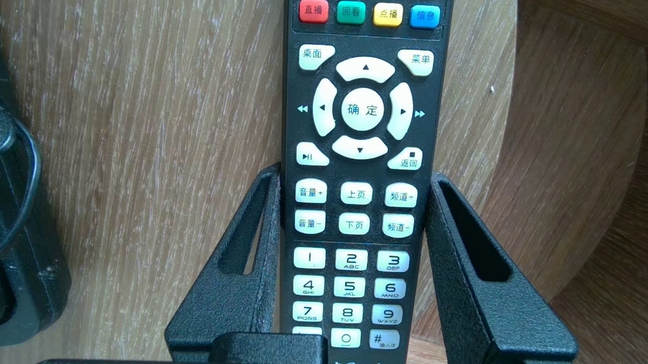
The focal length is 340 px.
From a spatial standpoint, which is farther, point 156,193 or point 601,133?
point 601,133

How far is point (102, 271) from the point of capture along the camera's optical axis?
14.6 cm

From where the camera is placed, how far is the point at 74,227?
0.458 ft

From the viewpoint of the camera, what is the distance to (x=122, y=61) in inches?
4.76

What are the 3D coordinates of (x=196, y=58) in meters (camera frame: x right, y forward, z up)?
(-0.046, 0.121, 0.044)

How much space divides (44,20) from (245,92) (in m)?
0.072

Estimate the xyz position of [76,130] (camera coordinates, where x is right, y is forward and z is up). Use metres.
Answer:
(-0.094, 0.128, 0.020)

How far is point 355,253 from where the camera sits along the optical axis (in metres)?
0.118

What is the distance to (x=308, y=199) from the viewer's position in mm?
114

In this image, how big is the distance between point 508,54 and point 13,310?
0.195m

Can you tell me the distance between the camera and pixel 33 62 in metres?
0.121

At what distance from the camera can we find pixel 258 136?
130 mm

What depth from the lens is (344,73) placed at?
0.104 meters

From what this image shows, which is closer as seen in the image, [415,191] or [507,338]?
[507,338]

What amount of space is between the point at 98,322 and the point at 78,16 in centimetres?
12.9

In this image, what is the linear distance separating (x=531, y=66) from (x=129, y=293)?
0.261 m

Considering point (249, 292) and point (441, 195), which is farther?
point (441, 195)
